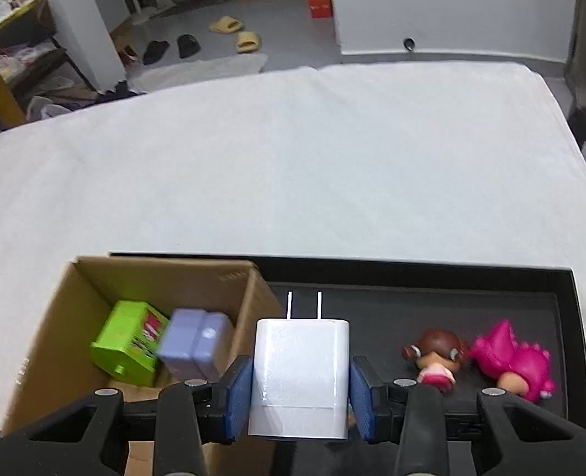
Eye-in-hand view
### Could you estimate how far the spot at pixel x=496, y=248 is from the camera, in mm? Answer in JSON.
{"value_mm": 338}

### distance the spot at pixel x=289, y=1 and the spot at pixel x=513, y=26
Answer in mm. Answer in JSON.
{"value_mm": 1484}

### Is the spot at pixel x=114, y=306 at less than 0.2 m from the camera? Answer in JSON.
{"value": false}

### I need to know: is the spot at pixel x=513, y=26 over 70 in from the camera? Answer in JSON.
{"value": false}

